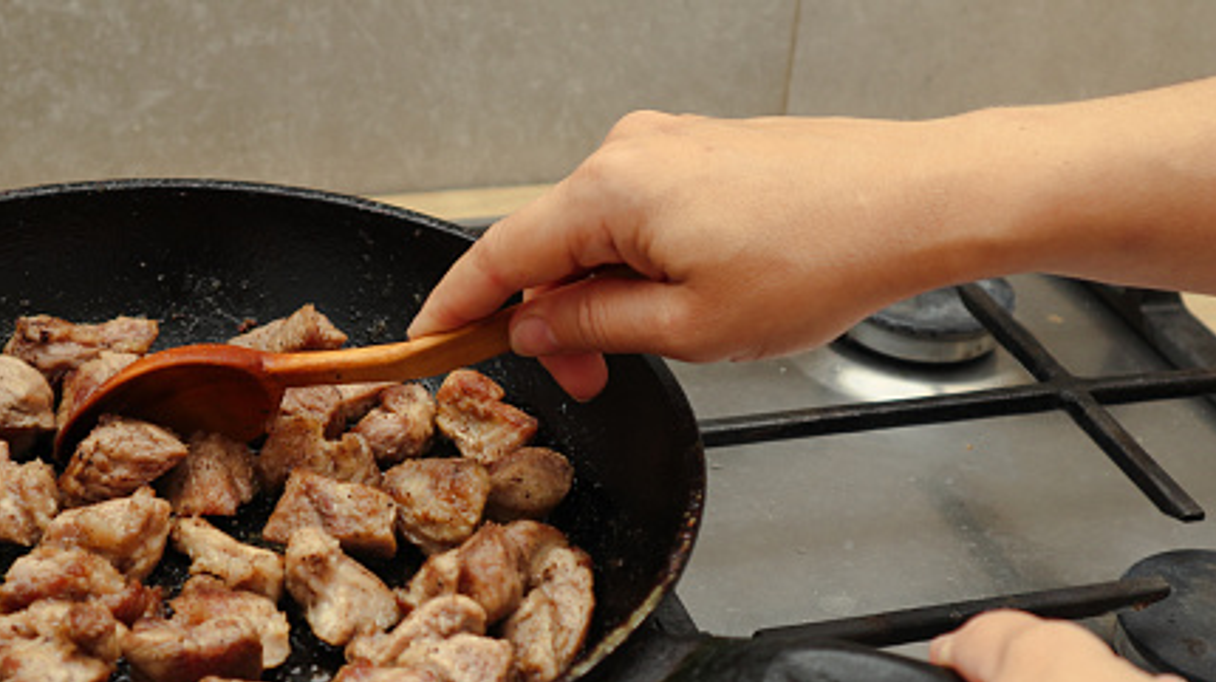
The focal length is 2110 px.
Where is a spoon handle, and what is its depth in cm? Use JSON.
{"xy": [394, 357], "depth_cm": 69.7}
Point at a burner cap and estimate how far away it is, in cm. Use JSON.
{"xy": [931, 326], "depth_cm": 87.4}
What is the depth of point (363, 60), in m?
0.909
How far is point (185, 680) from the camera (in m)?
0.663
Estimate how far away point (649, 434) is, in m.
0.730
